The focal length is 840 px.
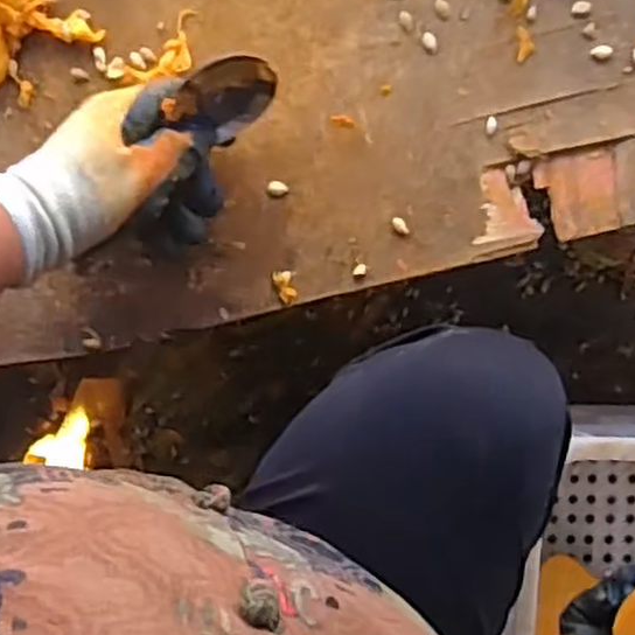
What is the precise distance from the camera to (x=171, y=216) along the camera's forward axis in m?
0.514

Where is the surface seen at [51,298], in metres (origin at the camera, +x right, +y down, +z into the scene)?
(-0.171, -0.011, 0.541)

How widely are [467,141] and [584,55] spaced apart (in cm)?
9.1

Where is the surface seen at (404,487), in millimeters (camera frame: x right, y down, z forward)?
(44, 86, 417)

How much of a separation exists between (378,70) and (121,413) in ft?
1.469

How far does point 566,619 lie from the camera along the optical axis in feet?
1.965

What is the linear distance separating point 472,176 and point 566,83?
0.083 meters

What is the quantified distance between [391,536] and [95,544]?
0.630ft

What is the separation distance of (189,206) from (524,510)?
263mm

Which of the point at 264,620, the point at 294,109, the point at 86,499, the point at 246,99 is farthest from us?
the point at 294,109

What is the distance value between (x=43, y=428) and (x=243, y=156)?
0.424 metres

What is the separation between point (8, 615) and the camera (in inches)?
9.03

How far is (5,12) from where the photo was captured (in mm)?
520

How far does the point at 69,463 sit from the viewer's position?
0.832 metres

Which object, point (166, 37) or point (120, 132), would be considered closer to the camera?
point (120, 132)

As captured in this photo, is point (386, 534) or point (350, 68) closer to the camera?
point (386, 534)

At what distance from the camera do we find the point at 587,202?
1.829ft

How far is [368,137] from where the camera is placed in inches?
21.53

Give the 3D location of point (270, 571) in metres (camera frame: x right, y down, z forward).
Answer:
(-0.018, 0.094, 0.300)

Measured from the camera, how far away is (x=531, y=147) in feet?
1.809

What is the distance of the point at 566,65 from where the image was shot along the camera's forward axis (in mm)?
556

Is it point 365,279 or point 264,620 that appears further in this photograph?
point 365,279

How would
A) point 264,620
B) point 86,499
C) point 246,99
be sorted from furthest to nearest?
1. point 246,99
2. point 86,499
3. point 264,620
